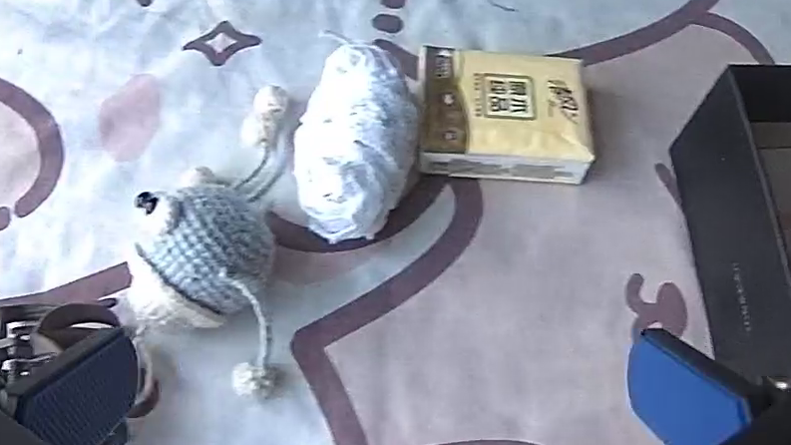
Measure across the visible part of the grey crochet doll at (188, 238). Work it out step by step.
Physical size ≈ 5.2 cm
Edges: (133, 237), (273, 242)
Apparent size = √((273 − 133)² + (242 − 237)²) = 140 px
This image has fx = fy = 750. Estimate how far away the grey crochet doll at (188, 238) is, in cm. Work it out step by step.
Depth = focal length × physical size ÷ apparent size = 750 × 5.2 ÷ 140 = 27.9 cm
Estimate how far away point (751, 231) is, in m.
0.262
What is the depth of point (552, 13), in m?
0.372
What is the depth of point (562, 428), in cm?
27.3
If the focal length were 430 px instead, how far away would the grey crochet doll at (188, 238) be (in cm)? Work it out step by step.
Depth = focal length × physical size ÷ apparent size = 430 × 5.2 ÷ 140 = 16.0 cm
